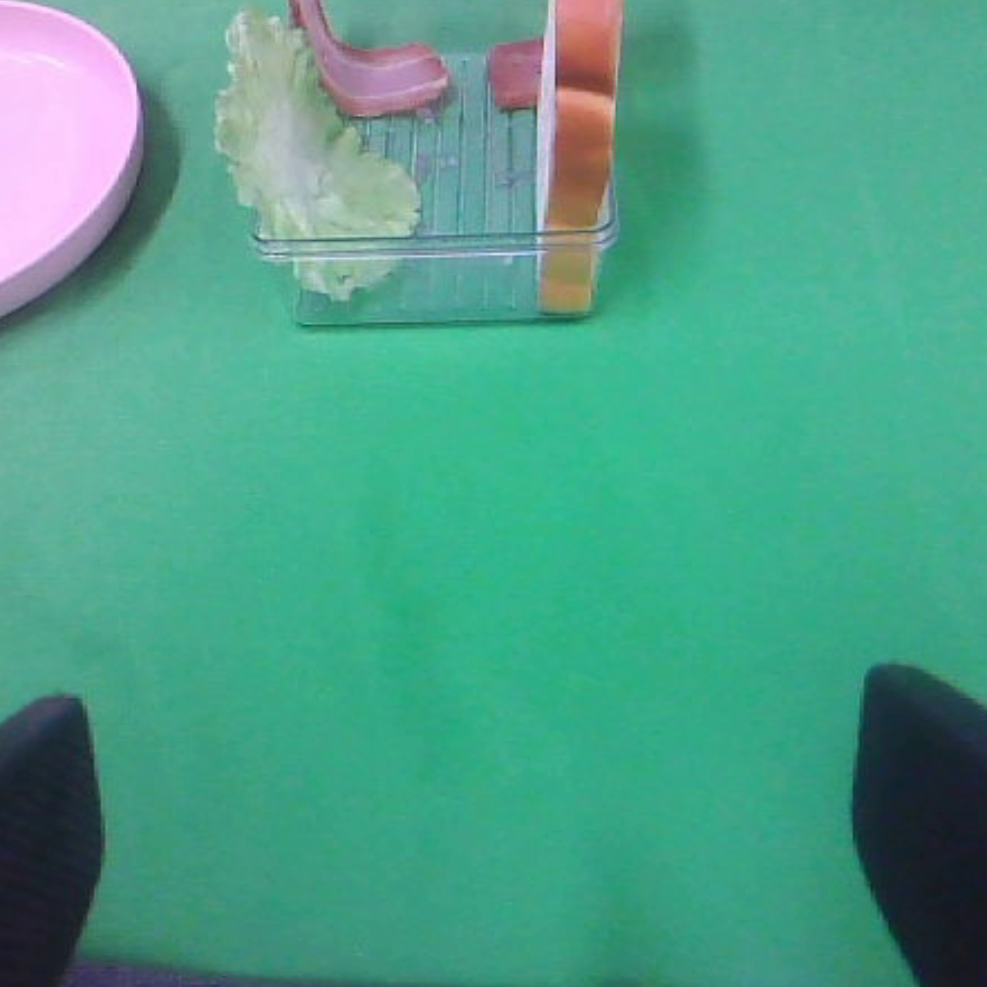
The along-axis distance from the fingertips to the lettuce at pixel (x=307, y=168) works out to 35.8 centimeters.
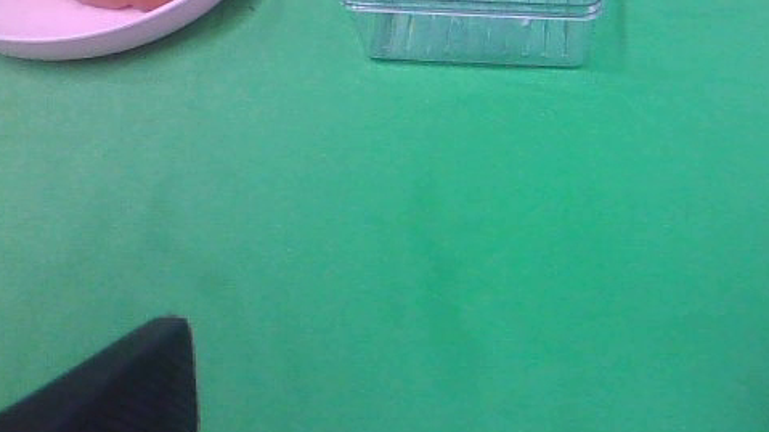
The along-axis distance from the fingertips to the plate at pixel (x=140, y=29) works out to 32.1 centimeters.
